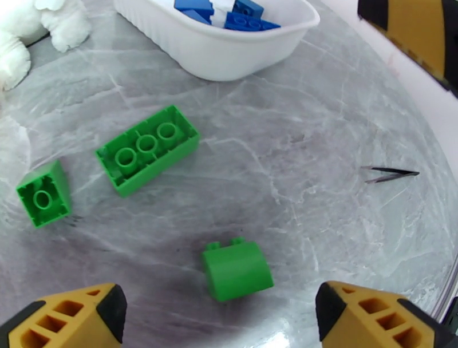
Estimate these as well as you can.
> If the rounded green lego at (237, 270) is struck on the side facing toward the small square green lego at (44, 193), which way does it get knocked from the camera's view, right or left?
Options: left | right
right
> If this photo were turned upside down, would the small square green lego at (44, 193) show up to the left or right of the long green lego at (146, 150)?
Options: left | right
right
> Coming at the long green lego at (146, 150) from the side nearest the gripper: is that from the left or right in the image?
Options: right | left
right
